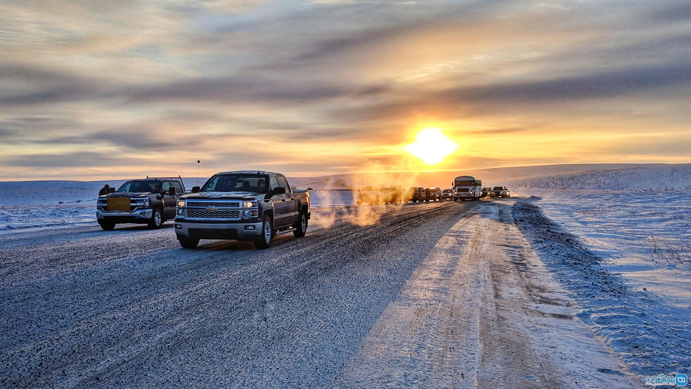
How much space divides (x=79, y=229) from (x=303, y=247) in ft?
35.0

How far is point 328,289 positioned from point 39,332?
13.1ft

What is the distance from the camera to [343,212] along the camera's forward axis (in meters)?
29.3

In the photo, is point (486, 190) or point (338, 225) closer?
point (338, 225)

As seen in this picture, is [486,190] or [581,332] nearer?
[581,332]

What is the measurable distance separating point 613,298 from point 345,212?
22.6m

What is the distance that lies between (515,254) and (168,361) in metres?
9.66

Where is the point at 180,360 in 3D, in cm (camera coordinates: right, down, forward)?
(-161, 162, 430)

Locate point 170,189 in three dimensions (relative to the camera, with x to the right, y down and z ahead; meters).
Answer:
(-7.60, -0.23, 19.11)

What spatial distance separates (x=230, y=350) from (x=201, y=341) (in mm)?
475

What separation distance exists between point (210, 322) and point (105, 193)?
694 inches

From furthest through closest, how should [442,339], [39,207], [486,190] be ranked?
[486,190] → [39,207] → [442,339]

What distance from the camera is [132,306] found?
620 centimetres

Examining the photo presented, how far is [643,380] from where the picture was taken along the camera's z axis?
4.09m

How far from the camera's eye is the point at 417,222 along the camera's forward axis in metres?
21.0

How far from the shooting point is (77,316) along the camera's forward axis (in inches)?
226

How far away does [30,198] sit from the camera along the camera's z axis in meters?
71.1

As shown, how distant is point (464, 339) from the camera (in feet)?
16.3

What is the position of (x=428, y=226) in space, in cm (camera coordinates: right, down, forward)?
(356, 138, 1881)

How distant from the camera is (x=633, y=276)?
8.80 meters

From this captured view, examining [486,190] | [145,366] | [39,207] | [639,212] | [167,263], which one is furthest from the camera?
[486,190]

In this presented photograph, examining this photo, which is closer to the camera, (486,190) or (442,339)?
(442,339)

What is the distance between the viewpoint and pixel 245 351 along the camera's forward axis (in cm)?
457
